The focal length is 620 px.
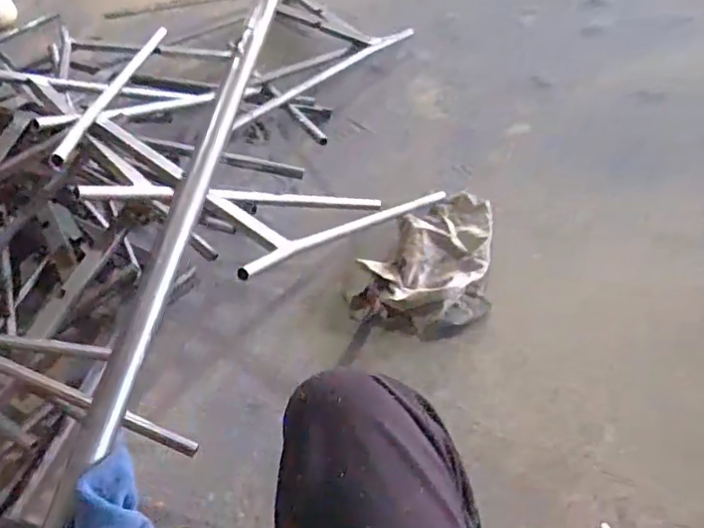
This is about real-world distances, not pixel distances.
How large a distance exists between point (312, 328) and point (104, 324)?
34.2 centimetres

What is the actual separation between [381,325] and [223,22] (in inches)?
36.71

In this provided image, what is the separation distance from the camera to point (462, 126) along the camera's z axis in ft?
4.448

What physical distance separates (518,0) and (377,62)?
19.46 inches

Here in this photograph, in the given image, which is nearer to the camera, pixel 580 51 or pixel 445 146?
pixel 445 146

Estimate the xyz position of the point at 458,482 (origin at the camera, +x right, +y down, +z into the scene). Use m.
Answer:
(0.087, 0.181, 0.525)

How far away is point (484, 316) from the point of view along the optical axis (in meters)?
1.064

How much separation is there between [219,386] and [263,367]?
0.076 m

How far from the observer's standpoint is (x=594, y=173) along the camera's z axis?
1.490 m

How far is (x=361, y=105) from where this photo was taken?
139.1cm

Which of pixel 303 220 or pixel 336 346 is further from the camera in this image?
pixel 303 220

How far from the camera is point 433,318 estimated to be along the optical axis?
3.378 feet

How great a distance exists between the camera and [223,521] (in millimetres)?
862

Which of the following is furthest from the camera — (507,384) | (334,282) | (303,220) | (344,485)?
(303,220)

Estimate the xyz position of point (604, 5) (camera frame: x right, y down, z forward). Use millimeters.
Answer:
(636, -659, 1670)

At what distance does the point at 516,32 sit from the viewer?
1689 mm

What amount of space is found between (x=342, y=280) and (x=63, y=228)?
489mm

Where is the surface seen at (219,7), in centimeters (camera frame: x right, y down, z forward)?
(-33.7, -64.8, 155.0)

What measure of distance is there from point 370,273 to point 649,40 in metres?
1.039

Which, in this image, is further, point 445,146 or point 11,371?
point 445,146

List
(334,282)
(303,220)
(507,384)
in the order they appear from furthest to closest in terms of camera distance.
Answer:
1. (303,220)
2. (334,282)
3. (507,384)

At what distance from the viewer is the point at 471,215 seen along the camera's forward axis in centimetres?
120.1

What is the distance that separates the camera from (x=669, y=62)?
1.596 metres
